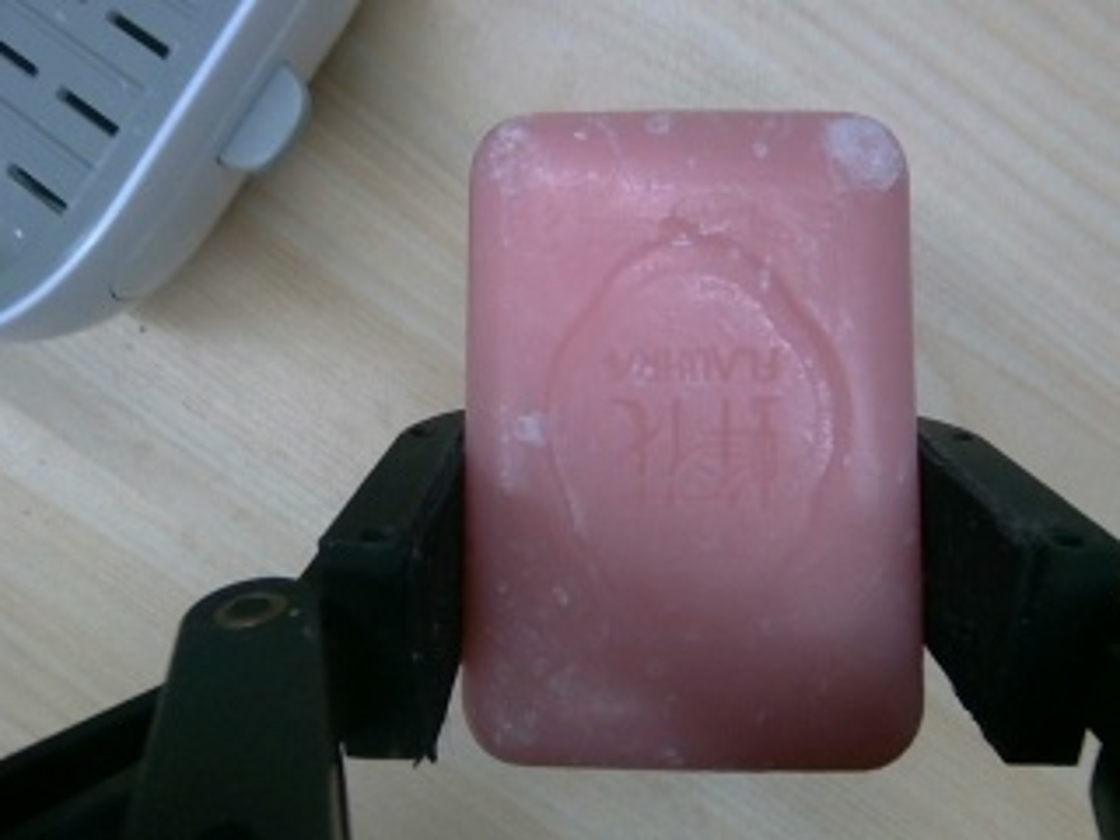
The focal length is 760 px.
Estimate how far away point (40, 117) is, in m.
0.136
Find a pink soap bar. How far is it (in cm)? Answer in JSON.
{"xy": [694, 498], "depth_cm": 8.3}
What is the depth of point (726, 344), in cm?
8.3
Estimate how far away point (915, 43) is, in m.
0.175
